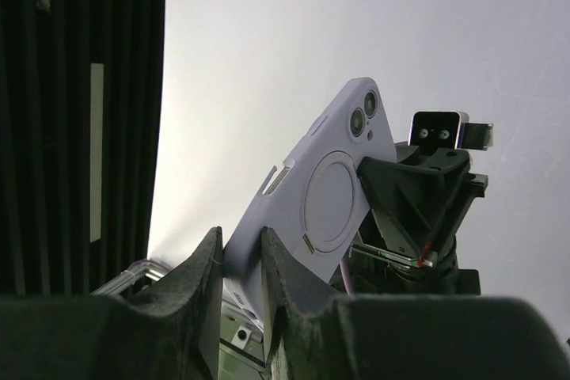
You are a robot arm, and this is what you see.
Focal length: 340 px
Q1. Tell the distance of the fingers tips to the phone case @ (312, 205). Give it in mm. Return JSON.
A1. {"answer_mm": 51}

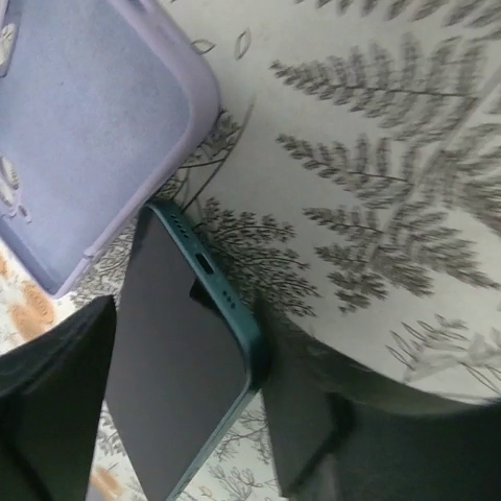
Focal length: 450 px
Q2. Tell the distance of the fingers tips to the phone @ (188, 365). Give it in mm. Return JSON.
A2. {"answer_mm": 18}

